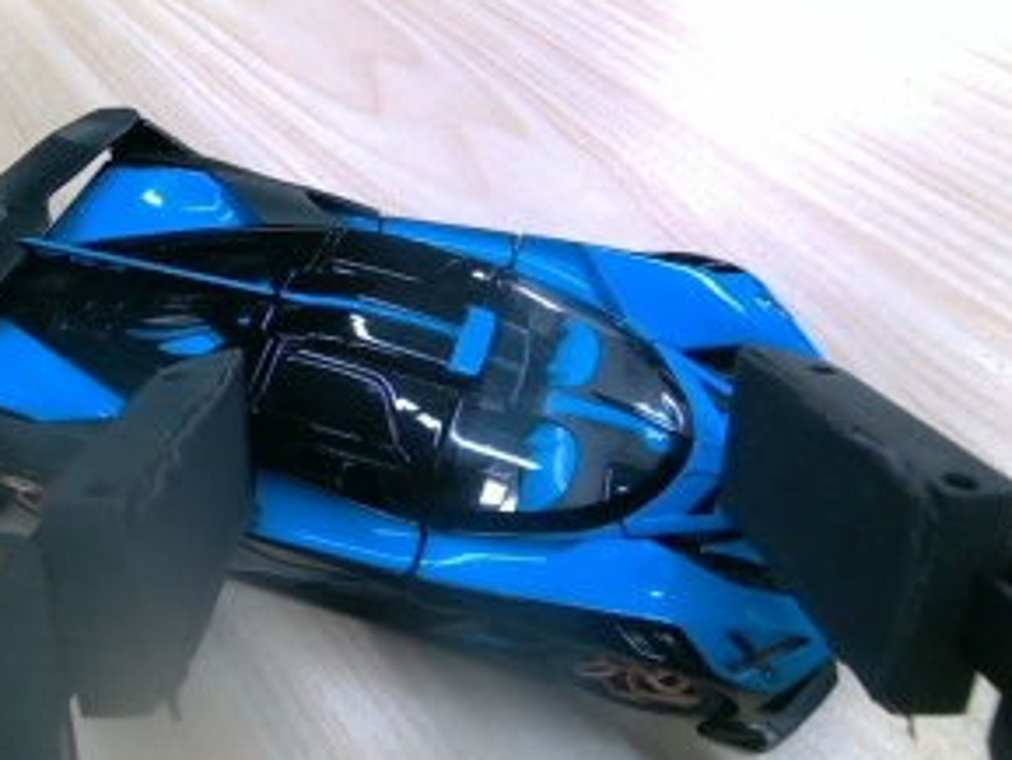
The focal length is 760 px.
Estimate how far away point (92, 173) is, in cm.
13.6
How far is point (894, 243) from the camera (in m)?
0.16
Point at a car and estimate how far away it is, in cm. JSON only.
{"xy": [488, 369], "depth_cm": 10.4}
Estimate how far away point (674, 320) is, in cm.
11.8
